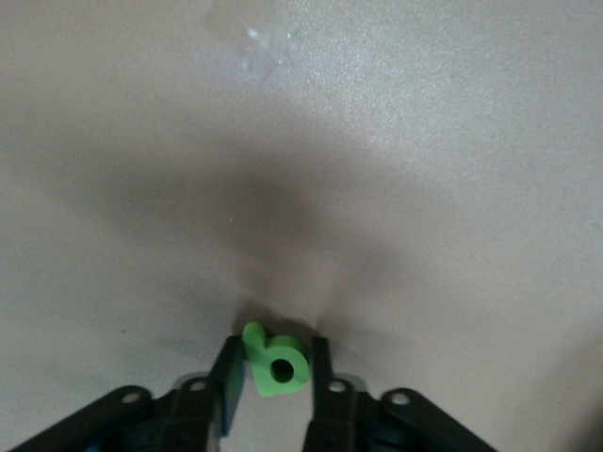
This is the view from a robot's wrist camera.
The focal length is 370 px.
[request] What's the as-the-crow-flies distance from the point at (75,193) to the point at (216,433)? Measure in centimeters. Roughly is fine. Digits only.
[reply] 10
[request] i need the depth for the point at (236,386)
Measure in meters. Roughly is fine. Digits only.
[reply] 0.15
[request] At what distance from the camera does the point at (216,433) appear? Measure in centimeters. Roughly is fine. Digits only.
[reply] 11
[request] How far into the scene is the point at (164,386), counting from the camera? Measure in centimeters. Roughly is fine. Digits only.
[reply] 16
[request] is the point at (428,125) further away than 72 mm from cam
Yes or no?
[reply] yes
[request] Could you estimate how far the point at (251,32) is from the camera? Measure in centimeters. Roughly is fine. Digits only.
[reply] 13
